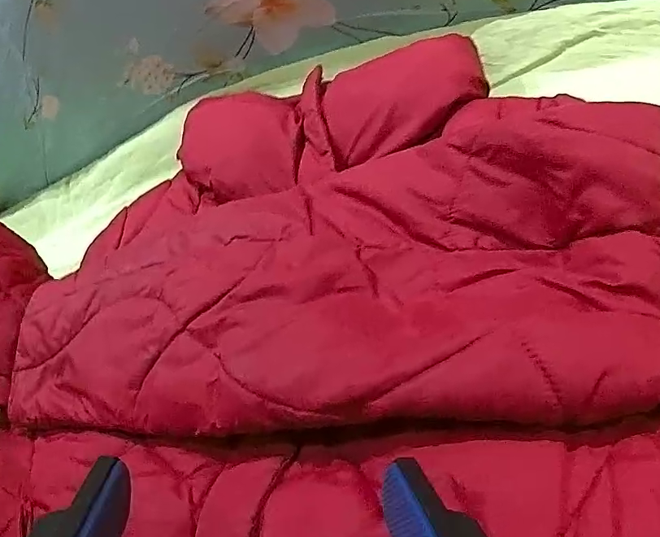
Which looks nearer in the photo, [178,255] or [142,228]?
[178,255]

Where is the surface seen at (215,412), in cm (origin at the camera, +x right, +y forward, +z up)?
(-5.3, 22.3, -6.7)

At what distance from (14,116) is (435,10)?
0.481m

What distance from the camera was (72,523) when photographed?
2.98 inches

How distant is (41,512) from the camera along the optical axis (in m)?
0.238

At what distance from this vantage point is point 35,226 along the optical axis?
556 millimetres

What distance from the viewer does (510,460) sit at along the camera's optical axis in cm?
16.6

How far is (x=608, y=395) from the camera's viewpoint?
158mm

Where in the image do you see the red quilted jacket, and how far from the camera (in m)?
[363, 298], 0.234 m

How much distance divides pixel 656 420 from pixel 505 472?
65 millimetres

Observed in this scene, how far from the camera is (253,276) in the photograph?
0.244 metres

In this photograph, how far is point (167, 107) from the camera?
49.6cm

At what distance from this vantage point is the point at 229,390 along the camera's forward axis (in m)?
0.216

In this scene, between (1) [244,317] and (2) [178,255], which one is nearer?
(1) [244,317]

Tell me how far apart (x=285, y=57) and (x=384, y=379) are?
1.195ft

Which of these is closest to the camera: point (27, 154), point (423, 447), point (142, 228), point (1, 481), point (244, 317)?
point (423, 447)

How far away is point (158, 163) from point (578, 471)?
469mm

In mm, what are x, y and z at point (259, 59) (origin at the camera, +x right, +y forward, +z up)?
(-61, 454, 204)
